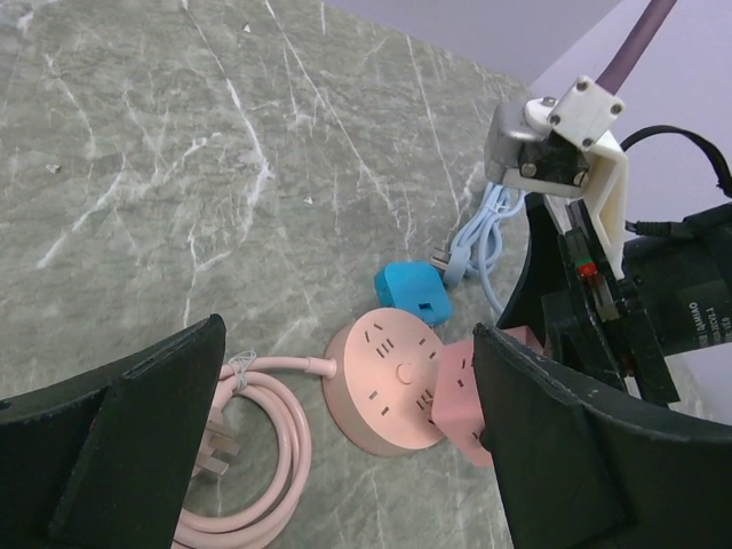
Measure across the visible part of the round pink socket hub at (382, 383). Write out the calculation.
True size ≈ 9.9 cm
Endpoints: (381, 309), (383, 455)
Size in pixels = √((383 − 381)² + (455 − 309)²) = 146 px
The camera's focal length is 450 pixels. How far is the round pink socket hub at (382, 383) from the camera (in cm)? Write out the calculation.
Depth = focal length × true size ÷ size in pixels = 450 × 9.9 ÷ 146 = 30.5 cm
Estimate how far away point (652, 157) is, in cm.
72.3
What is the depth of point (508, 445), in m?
0.11
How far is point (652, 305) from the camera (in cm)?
18.9
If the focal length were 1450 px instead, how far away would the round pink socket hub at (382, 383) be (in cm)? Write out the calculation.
Depth = focal length × true size ÷ size in pixels = 1450 × 9.9 ÷ 146 = 98.3 cm
